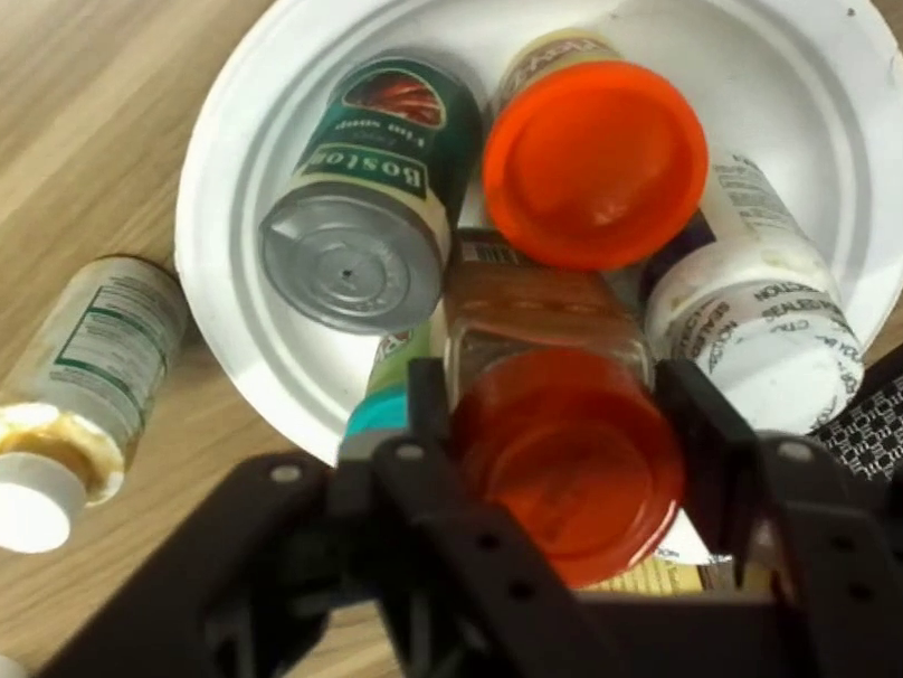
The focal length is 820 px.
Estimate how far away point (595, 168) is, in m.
0.188
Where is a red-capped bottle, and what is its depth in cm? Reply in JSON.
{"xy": [535, 309], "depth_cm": 17.7}
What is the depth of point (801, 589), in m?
0.088
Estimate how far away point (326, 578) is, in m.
0.116
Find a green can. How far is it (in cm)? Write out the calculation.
Position in the image: (390, 160)
Edges: (293, 173), (458, 217)
Size in the image = sqrt((458 - 293)^2 + (217 - 173)^2) = 171 px
Physical size ≈ 4.0 cm
Depth = focal length * physical size / size in the image = 820 * 4.0 / 171 = 19.2 cm
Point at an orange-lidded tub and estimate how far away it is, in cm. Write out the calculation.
Position in the image: (597, 165)
Edges: (483, 165), (709, 165)
Size in the image = 709 - 483 = 226 px
Physical size ≈ 5.0 cm
Depth = focal length * physical size / size in the image = 820 * 5.0 / 226 = 18.1 cm
